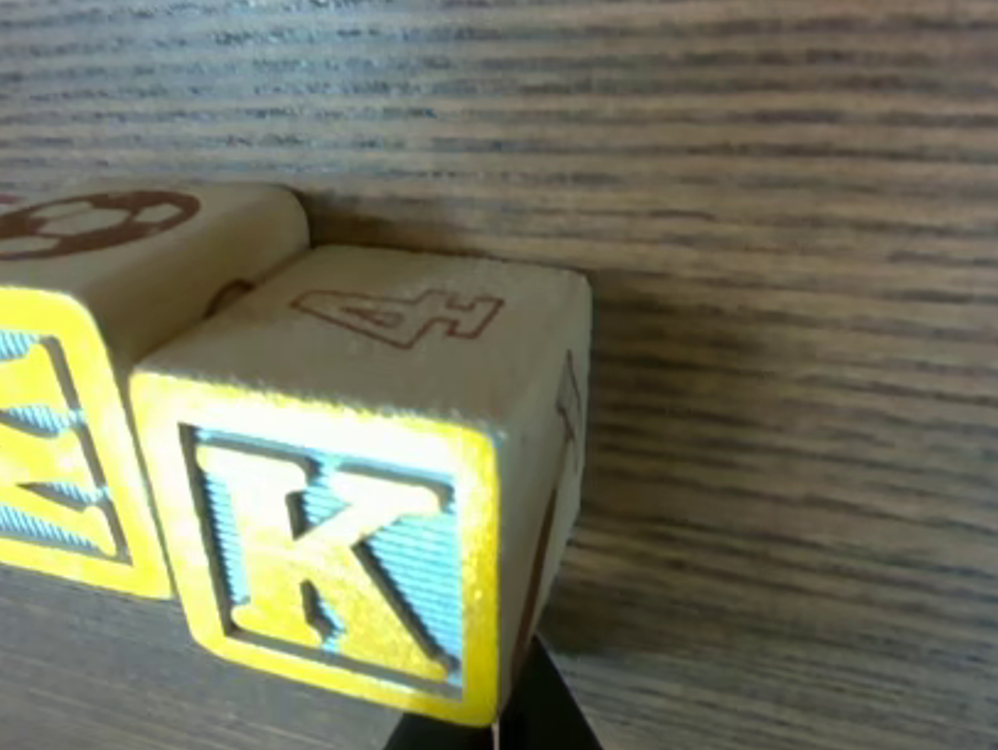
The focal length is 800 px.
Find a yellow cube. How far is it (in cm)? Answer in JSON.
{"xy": [362, 406], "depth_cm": 5.5}
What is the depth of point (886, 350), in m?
0.071
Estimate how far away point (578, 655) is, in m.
0.100
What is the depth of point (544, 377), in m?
0.062
